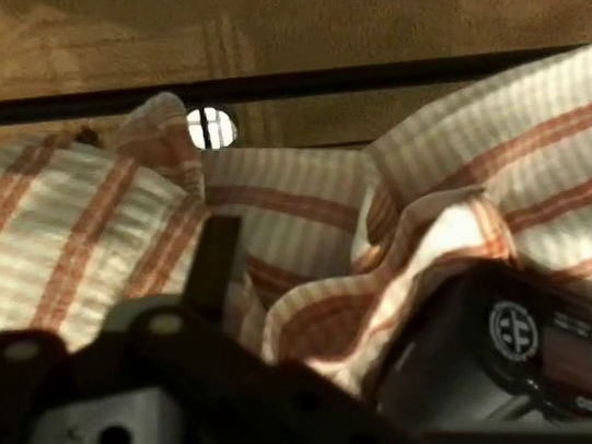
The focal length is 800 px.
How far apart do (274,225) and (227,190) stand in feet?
0.091

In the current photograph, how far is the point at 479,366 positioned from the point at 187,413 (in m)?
0.165

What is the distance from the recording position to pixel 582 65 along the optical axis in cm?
30.2

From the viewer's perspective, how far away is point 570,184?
29.6 cm

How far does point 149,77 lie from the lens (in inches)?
23.07

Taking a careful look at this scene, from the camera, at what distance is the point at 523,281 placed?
0.273 metres

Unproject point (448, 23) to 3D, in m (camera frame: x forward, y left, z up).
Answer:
(0.567, -0.109, 0.143)

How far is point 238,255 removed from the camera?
146mm

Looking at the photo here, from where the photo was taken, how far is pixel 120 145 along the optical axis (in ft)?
0.988

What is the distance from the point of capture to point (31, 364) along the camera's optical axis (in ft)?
0.346

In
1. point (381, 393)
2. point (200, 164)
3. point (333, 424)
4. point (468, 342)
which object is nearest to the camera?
point (333, 424)

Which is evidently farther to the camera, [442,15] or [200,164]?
[442,15]

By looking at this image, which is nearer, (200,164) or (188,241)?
(188,241)

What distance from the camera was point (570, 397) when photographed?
0.859ft

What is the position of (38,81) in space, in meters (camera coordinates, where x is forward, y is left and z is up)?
(0.587, 0.189, 0.104)

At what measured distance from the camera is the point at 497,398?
0.252m

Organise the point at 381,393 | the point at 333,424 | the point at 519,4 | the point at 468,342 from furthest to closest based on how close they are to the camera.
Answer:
the point at 519,4 → the point at 381,393 → the point at 468,342 → the point at 333,424

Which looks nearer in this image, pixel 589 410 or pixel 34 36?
pixel 589 410

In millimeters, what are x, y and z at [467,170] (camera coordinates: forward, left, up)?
(278, -60, 18)

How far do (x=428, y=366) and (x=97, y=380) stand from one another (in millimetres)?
164

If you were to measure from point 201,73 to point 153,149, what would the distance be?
0.993ft

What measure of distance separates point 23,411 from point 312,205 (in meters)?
0.191

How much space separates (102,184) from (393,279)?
98 millimetres
